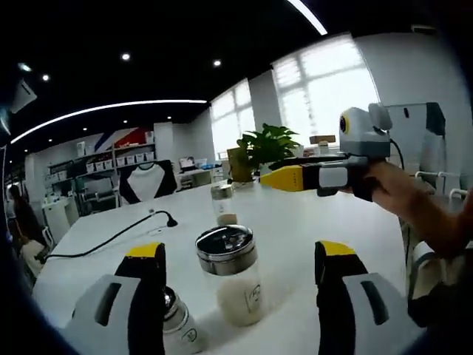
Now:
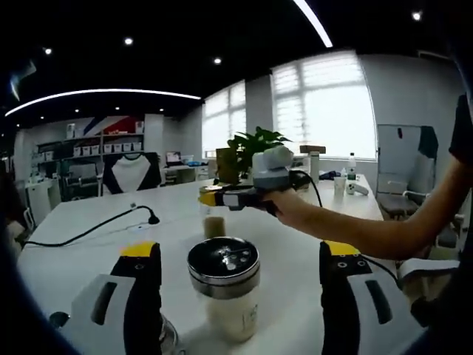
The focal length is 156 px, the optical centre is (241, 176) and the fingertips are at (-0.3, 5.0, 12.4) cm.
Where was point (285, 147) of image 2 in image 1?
[293, 141]
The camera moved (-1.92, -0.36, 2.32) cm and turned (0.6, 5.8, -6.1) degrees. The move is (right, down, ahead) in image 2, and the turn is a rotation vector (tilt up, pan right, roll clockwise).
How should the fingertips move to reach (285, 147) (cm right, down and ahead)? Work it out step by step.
In image 1: (293, 141)
Lens distortion: small
Without the rotation = (293, 141) rotated by (-0.6, -5.8, 6.1) degrees = (279, 148)
Shift in x = 279 − 285 = -6 px, too small to triangulate
Depth ≈ 25.5 cm
Right of the camera ≈ 7.5 cm
Down from the camera ≈ -4.9 cm
Offset = (right, down, depth) − fingertips = (7.5, -4.9, 25.5) − (-0.3, 5.0, 12.4) = (7.8, -9.9, 13.1) cm
Would closing now pinch that exact spot? no
